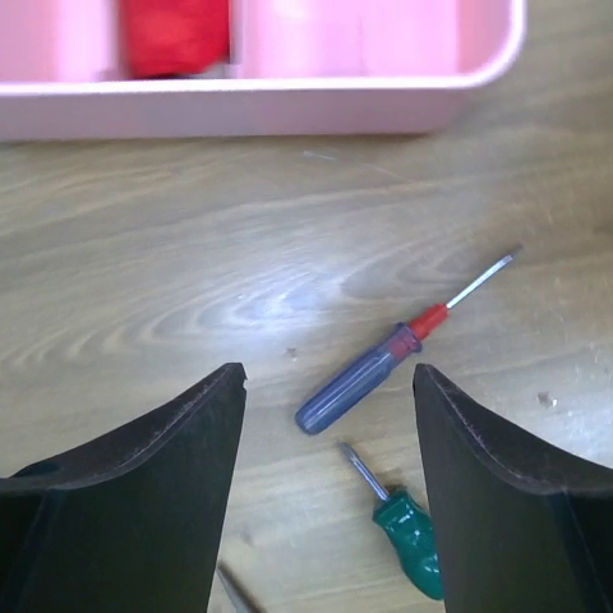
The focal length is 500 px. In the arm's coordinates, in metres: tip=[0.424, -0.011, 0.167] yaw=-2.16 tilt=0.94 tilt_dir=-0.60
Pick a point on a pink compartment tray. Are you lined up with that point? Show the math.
Pink compartment tray: pixel (28, 69)
Going straight down, the gripper lands at: (336, 360)
Error right in the image ≈ -0.161 m
Error up in the image ≈ 0.157 m
Image right, in the arm's axes = (cos(yaw), sin(yaw)) = (cos(-2.16), sin(-2.16)) = (-0.556, -0.831)
Image up, in the arm's axes = (-sin(yaw), cos(yaw)) = (0.831, -0.556)
Move = error right × image right + error up × image up = -0.161 × (-0.556, -0.831) + 0.157 × (0.831, -0.556) = (0.220, 0.046) m
Goal = tip + move = (0.424, -0.011) + (0.220, 0.046) = (0.644, 0.035) m
Length of the move = √(0.220² + 0.046²) = 0.225 m
Lined up (within 0.02 m)? 0.225 ≥ 0.02, so no
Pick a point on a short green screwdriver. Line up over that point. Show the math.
Short green screwdriver: pixel (402, 520)
Going straight down, the gripper lands at: (336, 360)
Error right in the image ≈ 0.036 m
Error up in the image ≈ -0.085 m
Image right, in the arm's axes = (cos(yaw), sin(yaw)) = (cos(-2.16), sin(-2.16)) = (-0.556, -0.831)
Image up, in the arm's axes = (-sin(yaw), cos(yaw)) = (0.831, -0.556)
Move = error right × image right + error up × image up = 0.036 × (-0.556, -0.831) + (-0.085) × (0.831, -0.556) = (-0.091, 0.017) m
Goal = tip + move = (0.424, -0.011) + (-0.091, 0.017) = (0.333, 0.006) m
Length of the move = √((-0.091)² + 0.017²) = 0.093 m
Lined up already (within 0.02 m)? 0.093 ≥ 0.02, so no
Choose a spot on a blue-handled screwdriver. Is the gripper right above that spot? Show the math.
Blue-handled screwdriver: pixel (365, 373)
Going straight down, the gripper lands at: (336, 360)
Error right in the image ≈ 0.017 m
Error up in the image ≈ -0.006 m
Image right, in the arm's axes = (cos(yaw), sin(yaw)) = (cos(-2.16), sin(-2.16)) = (-0.556, -0.831)
Image up, in the arm's axes = (-sin(yaw), cos(yaw)) = (0.831, -0.556)
Move = error right × image right + error up × image up = 0.017 × (-0.556, -0.831) + (-0.006) × (0.831, -0.556) = (-0.014, -0.011) m
Goal = tip + move = (0.424, -0.011) + (-0.014, -0.011) = (0.410, -0.022) m
Length of the move = √((-0.014)² + (-0.011)²) = 0.018 m
Lined up (within 0.02 m)? 0.018 < 0.02, so yes
